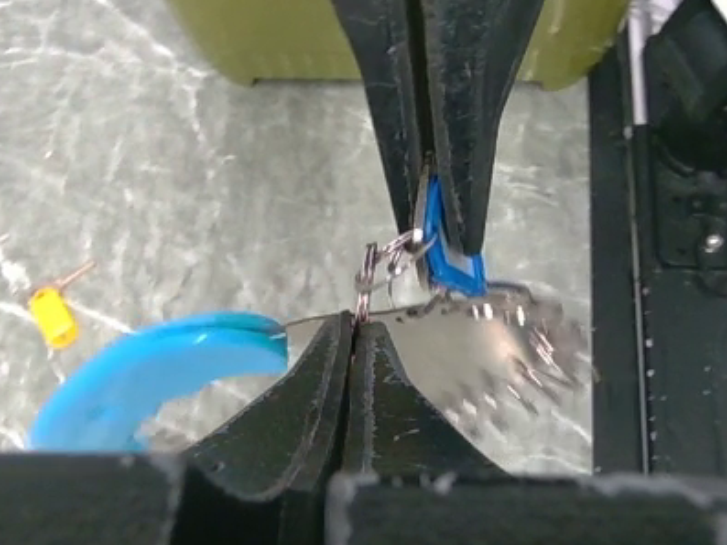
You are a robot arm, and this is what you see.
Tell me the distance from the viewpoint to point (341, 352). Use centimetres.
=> Roughly 12.3 centimetres.
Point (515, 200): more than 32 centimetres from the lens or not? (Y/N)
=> Y.
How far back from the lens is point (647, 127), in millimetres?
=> Roughly 540 millimetres.
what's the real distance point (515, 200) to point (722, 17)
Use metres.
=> Roughly 0.187 metres.
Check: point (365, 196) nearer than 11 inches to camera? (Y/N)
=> N.
